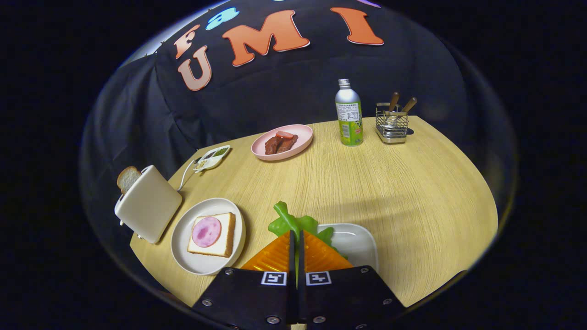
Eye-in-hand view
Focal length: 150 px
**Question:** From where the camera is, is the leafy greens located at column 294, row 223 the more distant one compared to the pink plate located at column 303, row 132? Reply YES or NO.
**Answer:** NO

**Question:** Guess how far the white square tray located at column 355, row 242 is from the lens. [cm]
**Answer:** It's about 16.9cm away.

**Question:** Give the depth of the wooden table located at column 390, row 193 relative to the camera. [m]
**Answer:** 0.225m, roughly.

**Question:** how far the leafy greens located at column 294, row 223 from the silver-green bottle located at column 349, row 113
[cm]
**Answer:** That's roughly 28.1cm.

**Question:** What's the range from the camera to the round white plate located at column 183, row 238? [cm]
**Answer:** 22.3cm, roughly.

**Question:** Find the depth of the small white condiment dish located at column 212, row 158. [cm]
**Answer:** It's roughly 54.3cm from the lens.

